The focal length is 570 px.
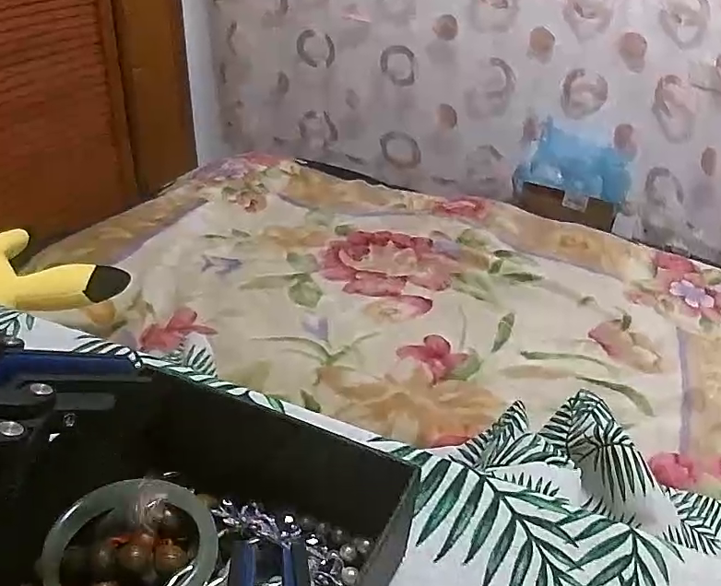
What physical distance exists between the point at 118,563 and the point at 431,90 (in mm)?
1943

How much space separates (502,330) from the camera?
902 millimetres

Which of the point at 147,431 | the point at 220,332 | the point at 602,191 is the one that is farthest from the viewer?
the point at 602,191

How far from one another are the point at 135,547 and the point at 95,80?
1.244 m

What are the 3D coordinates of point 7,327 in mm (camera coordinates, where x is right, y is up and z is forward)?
(-255, -15, 360)

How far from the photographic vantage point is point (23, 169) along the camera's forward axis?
102.0 centimetres

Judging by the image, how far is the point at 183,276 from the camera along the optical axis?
98.4 cm

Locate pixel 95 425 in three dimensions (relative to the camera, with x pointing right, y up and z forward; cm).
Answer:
(-10.5, -5.0, 20.5)

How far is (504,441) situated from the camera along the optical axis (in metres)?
0.546

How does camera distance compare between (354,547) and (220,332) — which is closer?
(354,547)

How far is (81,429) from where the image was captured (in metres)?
0.198

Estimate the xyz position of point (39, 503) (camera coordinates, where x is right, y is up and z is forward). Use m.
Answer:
(-0.123, -0.077, 0.182)

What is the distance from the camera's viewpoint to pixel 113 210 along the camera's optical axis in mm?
1296

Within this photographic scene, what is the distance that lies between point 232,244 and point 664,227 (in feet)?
4.704

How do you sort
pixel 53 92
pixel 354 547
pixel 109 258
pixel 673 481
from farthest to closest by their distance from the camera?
1. pixel 53 92
2. pixel 109 258
3. pixel 673 481
4. pixel 354 547

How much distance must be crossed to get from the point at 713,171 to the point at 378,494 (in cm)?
189.1

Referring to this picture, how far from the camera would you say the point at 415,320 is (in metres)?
0.902

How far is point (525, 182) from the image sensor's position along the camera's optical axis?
1.798m

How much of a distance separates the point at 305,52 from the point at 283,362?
159.0cm

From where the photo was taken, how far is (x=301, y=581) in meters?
0.098

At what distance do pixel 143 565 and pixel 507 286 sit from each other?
922 mm

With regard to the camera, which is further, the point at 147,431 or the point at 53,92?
the point at 53,92

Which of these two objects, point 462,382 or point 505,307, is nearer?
point 462,382
